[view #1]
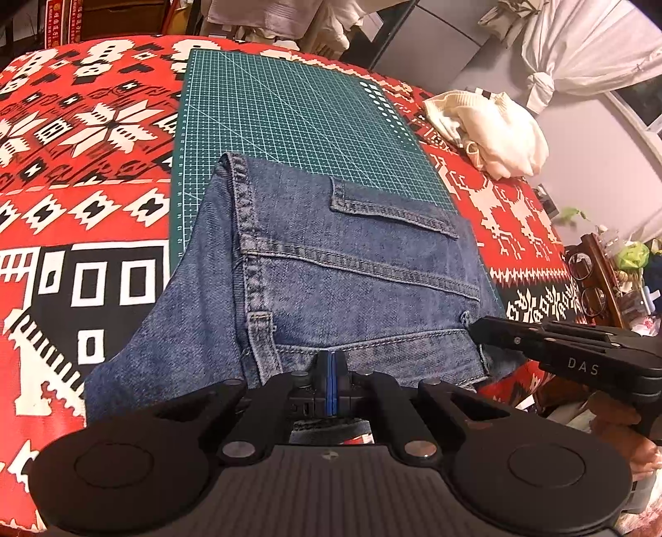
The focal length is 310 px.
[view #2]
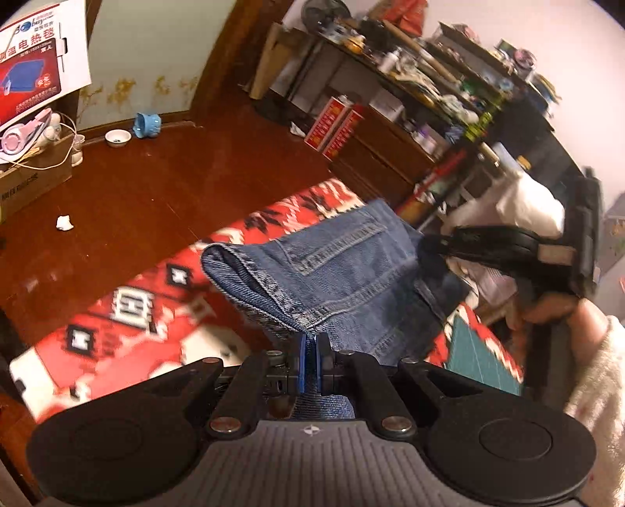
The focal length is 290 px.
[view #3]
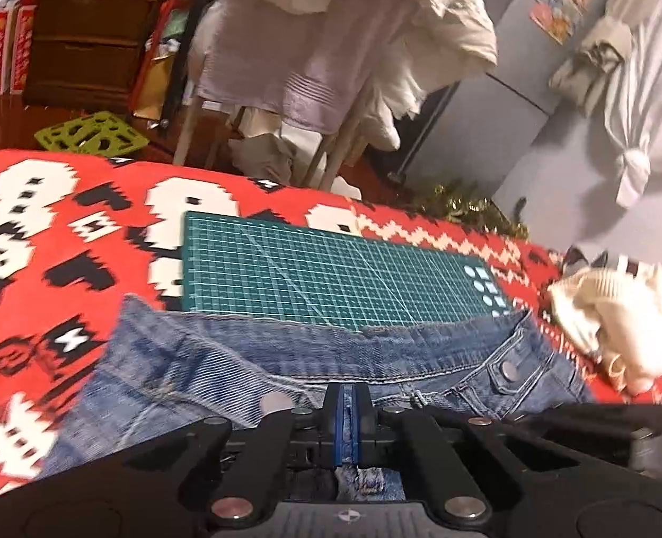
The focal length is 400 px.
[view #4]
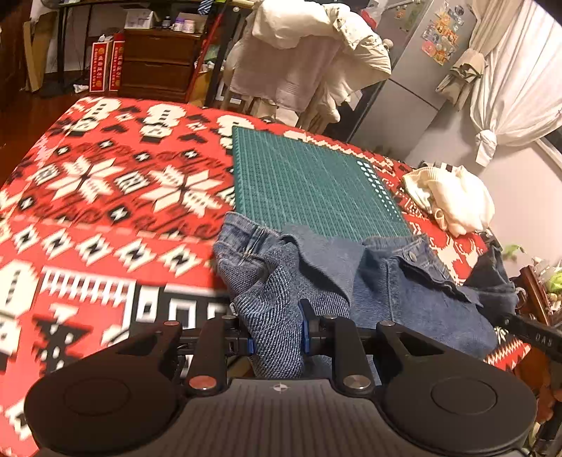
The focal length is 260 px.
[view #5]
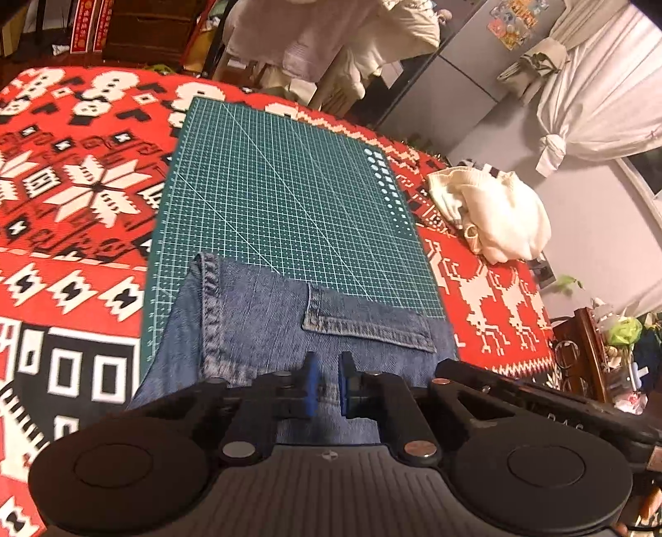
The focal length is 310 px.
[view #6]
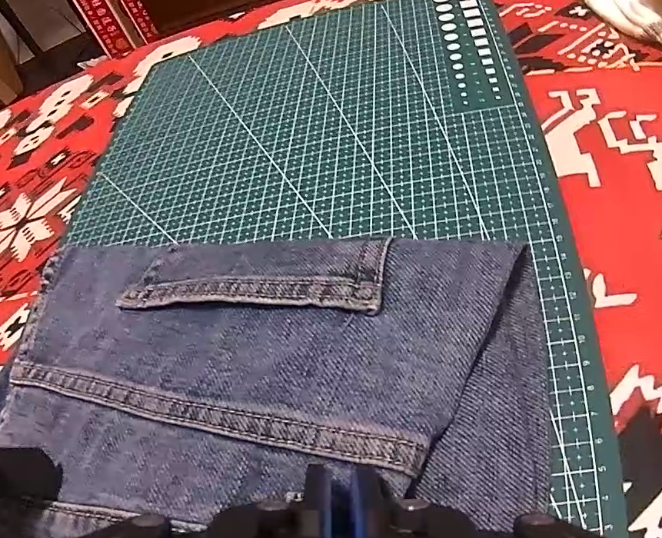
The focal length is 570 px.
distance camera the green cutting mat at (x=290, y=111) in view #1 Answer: about 293 millimetres
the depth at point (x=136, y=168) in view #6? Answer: about 379 millimetres
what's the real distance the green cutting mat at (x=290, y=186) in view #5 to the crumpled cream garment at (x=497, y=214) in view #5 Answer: about 305 millimetres
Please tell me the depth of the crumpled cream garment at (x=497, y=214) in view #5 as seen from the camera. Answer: about 404 millimetres
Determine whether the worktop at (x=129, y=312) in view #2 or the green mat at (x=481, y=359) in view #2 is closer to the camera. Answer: the worktop
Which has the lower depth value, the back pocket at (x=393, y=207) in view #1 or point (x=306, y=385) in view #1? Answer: point (x=306, y=385) in view #1
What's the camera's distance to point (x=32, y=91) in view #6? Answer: about 2141 millimetres
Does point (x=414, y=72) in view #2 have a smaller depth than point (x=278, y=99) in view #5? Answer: no
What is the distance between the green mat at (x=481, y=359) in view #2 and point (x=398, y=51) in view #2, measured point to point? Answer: about 1712 millimetres
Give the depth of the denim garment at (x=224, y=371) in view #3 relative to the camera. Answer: about 179 millimetres
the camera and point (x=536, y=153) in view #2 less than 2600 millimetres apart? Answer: yes
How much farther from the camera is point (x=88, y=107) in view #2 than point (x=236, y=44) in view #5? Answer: 149 millimetres
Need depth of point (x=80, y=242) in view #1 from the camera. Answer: about 151 millimetres
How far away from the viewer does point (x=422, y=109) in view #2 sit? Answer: about 1433 millimetres
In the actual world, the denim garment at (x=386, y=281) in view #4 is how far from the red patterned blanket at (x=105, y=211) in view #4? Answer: about 287 millimetres
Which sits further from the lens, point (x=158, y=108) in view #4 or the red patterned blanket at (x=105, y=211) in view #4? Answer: point (x=158, y=108) in view #4
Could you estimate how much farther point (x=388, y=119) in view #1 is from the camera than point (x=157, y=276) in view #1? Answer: about 206 millimetres
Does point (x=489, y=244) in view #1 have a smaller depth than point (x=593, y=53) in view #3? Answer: yes
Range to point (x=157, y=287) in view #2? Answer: about 226 millimetres
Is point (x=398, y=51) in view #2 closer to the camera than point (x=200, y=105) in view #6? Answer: no
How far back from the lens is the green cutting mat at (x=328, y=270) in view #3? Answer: about 285 millimetres
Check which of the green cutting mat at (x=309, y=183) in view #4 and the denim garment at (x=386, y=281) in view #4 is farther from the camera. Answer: the green cutting mat
